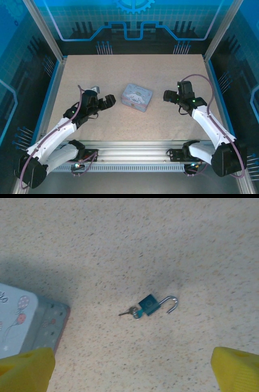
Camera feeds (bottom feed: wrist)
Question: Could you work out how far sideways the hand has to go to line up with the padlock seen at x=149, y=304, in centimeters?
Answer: 2.6 cm right

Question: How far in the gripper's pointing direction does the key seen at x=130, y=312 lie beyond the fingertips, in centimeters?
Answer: 13.7 cm

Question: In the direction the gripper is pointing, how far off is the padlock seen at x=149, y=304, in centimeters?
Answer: 12.9 cm

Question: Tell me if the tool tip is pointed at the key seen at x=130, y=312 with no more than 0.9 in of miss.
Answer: nope

